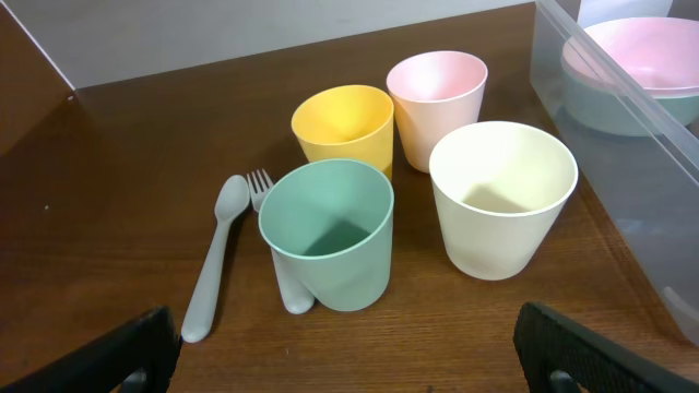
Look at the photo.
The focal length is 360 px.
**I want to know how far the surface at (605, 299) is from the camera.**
217mm or so.

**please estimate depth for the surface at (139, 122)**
It's 497mm away.

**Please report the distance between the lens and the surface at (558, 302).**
221mm or so.

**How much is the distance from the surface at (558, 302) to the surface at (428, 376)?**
I get 94mm.

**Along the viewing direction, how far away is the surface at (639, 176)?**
220mm.

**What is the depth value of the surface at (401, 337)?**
The depth is 225mm.

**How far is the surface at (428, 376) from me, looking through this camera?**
Estimated at 207mm.

